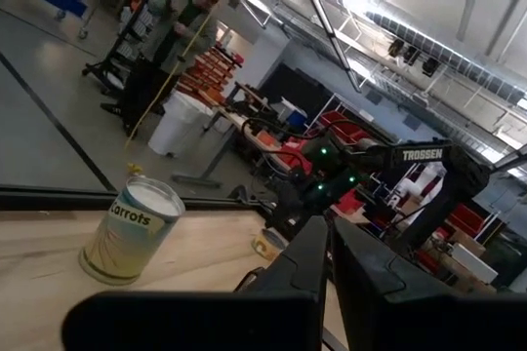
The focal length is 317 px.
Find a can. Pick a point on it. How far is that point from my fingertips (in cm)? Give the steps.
Where the fingertips would meet: at (332, 233), depth ~ 11.0 cm
Can: at (133, 232), depth ~ 32.2 cm
Forward = object depth - fingertip depth = 32.2 - 11.0 = 21.2 cm
Right of the fingertips ~ -18.5 cm
Down from the fingertips ~ 3.6 cm
Total distance = sqrt(forward**2 + right**2 + down**2) = sqrt(21.2**2 + (-18.5)**2 + 3.6**2) = 28.4 cm
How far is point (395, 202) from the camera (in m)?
2.471
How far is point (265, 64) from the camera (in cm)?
518.9
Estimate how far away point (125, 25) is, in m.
3.557
